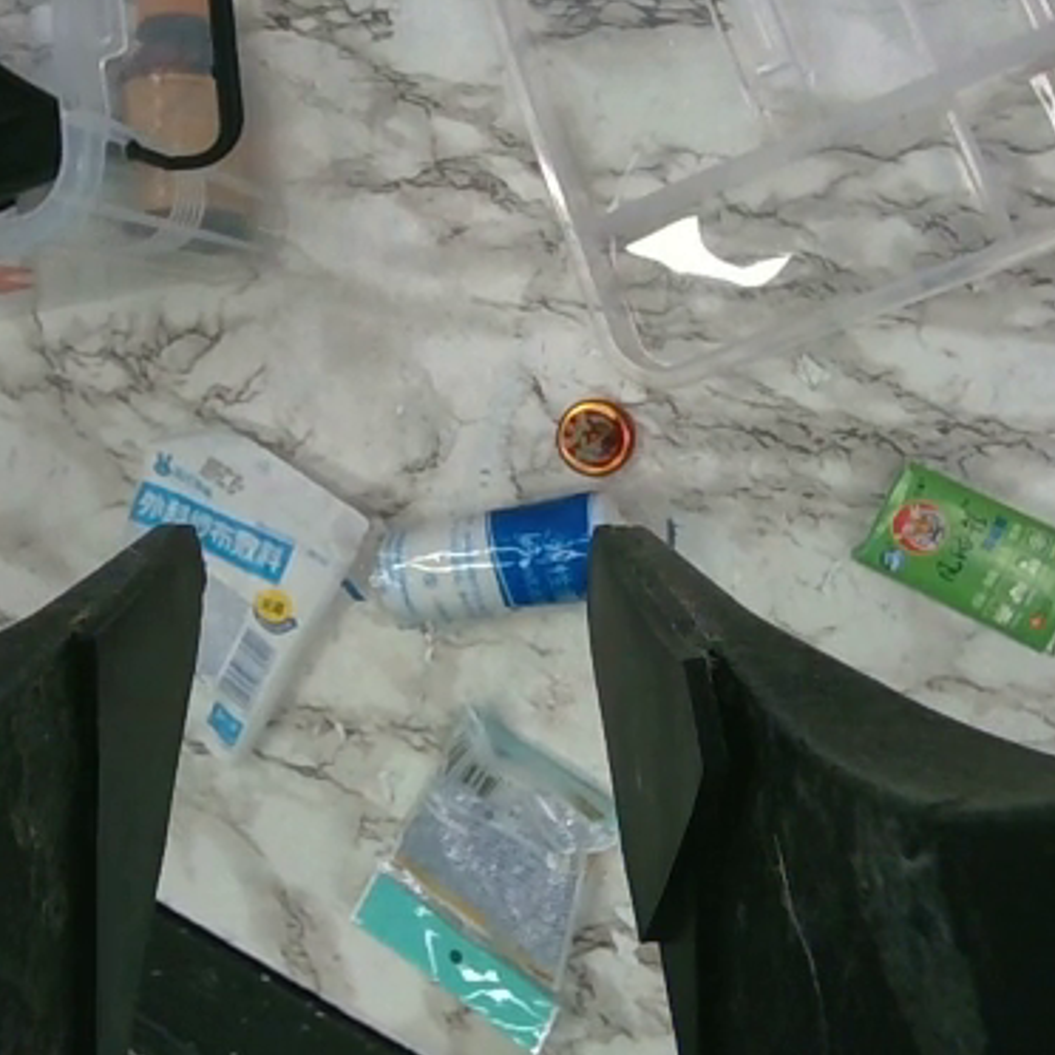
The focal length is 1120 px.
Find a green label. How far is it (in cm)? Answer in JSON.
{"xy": [959, 545], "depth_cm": 31.5}
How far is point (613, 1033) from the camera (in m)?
0.372
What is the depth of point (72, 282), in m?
0.462
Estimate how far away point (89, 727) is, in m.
0.098
